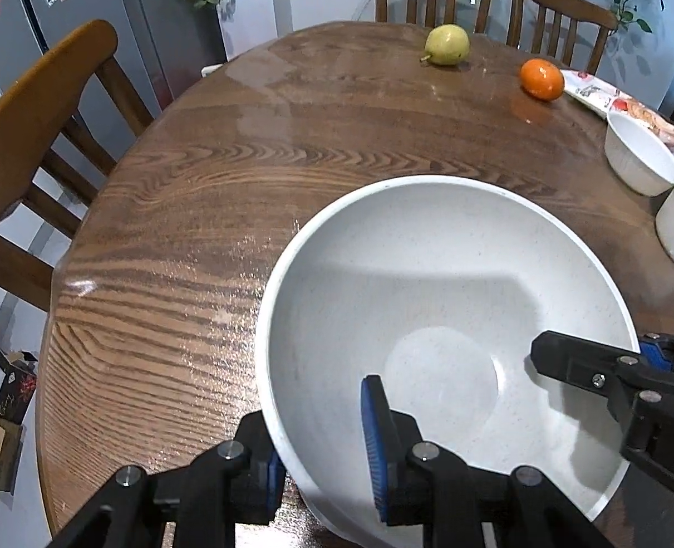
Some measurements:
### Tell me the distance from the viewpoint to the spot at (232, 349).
Roughly 18.1 cm.

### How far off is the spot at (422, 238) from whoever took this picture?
Roughly 14.2 cm.

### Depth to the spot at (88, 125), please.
Roughly 94.6 cm.

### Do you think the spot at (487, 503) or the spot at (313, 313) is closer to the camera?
The spot at (487, 503).

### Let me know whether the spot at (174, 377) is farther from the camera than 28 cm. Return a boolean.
False

